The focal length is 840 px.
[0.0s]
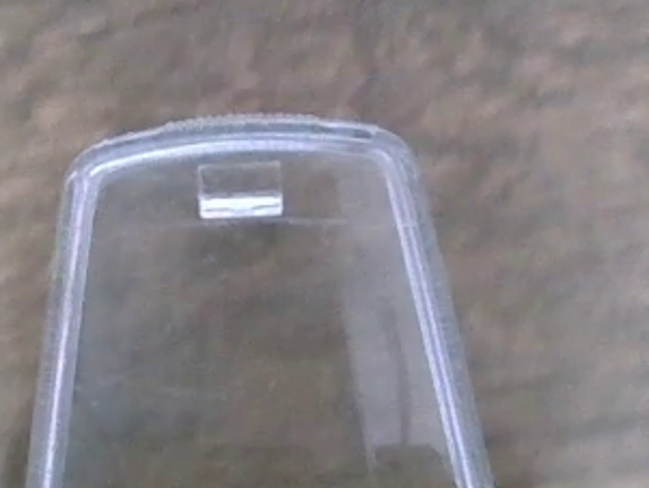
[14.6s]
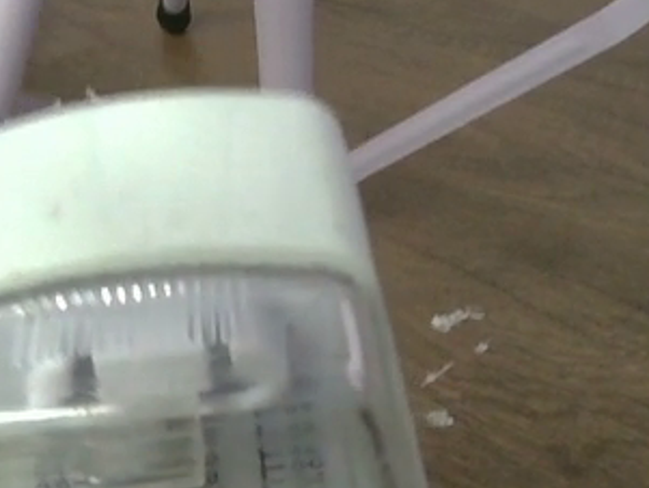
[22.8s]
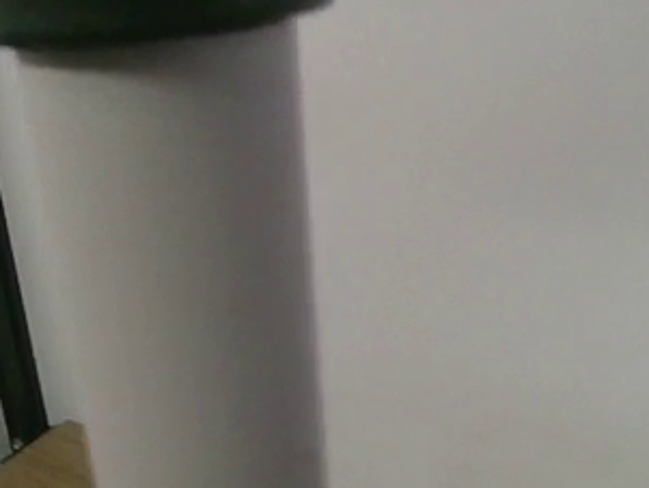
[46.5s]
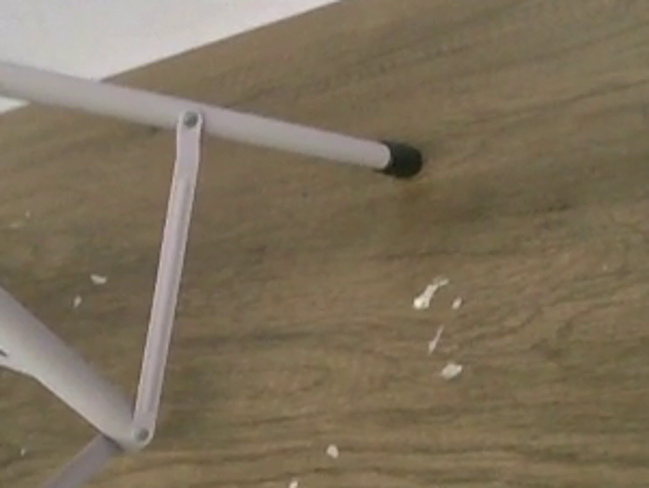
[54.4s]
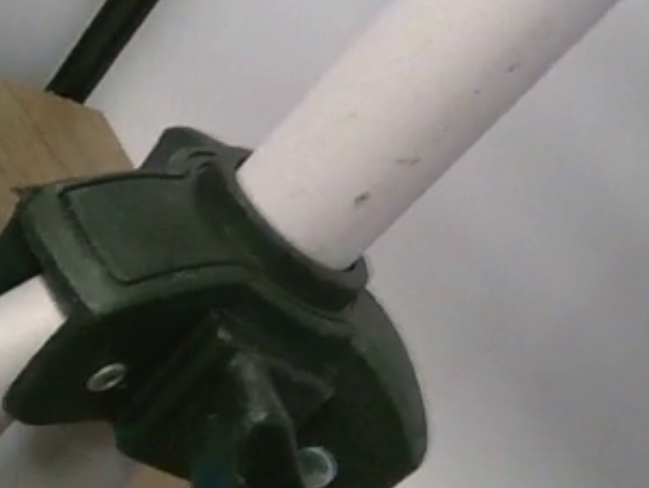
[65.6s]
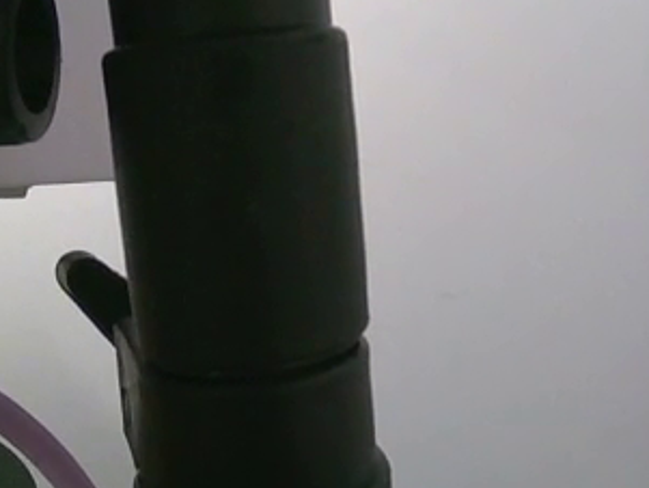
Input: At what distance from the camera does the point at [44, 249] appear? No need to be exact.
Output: 661 millimeters
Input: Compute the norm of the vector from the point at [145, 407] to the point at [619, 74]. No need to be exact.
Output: 626 millimeters
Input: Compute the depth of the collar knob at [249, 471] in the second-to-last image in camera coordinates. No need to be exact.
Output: 85 millimeters
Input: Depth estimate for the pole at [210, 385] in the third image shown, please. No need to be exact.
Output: 58 millimeters
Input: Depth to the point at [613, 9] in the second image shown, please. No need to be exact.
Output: 244 millimeters
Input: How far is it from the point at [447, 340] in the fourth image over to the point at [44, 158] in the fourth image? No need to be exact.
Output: 423 millimeters
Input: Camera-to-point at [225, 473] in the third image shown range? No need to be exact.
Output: 60 millimeters
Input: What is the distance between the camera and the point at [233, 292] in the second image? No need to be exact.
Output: 68 millimeters
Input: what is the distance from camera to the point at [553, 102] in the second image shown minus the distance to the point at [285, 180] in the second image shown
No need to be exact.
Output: 354 millimeters
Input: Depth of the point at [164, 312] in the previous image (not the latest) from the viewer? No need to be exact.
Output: 84 millimeters
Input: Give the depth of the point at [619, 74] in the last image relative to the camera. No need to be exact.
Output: 645 millimeters
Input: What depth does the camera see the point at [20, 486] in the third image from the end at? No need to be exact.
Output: 447 millimeters
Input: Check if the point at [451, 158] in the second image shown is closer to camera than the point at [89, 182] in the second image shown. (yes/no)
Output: No
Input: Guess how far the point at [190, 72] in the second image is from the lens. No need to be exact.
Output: 455 millimeters
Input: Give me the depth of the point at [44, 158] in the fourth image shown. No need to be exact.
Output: 678 millimeters
